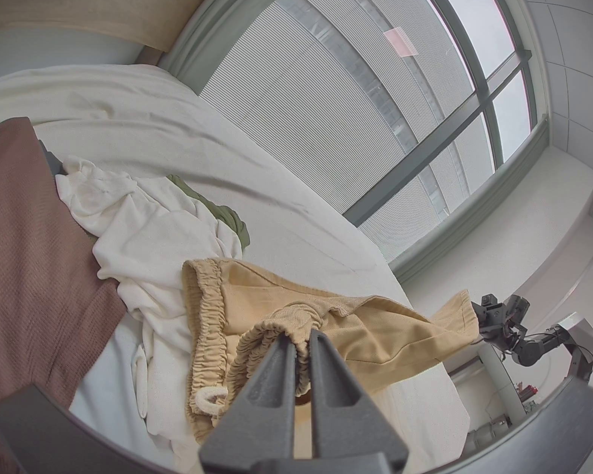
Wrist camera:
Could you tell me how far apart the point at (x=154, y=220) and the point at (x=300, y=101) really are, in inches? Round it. 43 inches
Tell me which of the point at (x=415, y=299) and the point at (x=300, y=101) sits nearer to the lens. The point at (x=300, y=101)
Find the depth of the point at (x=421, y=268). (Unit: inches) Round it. 72 inches
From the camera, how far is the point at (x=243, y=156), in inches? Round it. 25 inches
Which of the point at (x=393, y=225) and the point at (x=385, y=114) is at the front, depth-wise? The point at (x=385, y=114)
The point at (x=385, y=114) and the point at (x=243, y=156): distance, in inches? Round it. 41 inches
